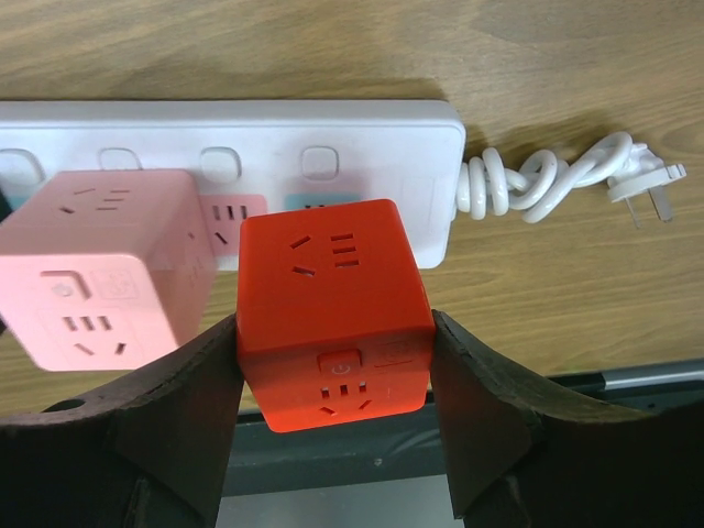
**Judging by the image, how wide do you think the red cube plug at <336, 327> is?**
For the red cube plug at <336, 327>, the width is 5.6 centimeters.

**Out of the power strip at <257, 156> and the red cube plug at <336, 327>, which one is the farther away?**
Of the power strip at <257, 156> and the red cube plug at <336, 327>, the more distant from the viewpoint is the power strip.

**If you measured straight from the red cube plug at <336, 327> to the power strip at <257, 156> with a ruler, what would you get?**
Taking depth into account, the red cube plug at <336, 327> and the power strip at <257, 156> are 9.3 centimeters apart.

